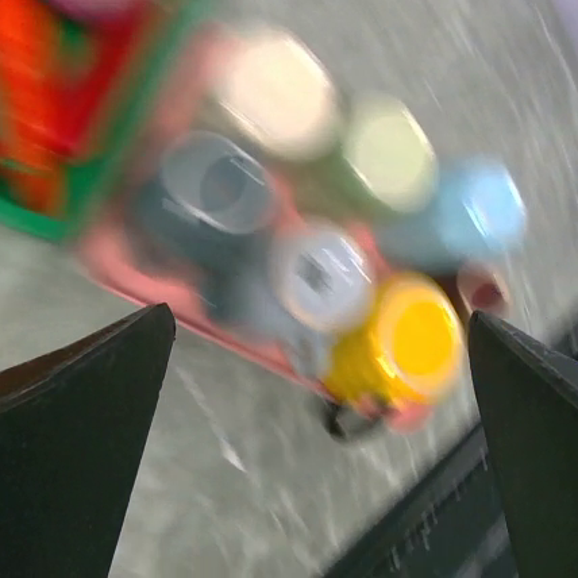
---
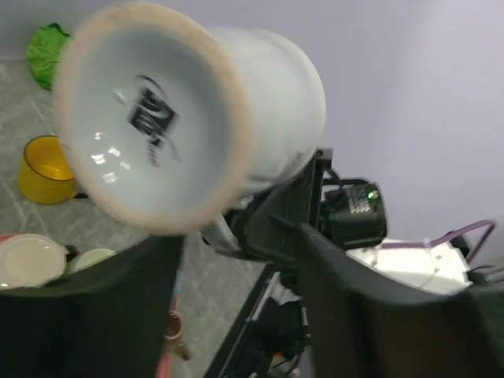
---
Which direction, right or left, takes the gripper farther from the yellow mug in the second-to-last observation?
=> left
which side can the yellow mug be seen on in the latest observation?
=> left
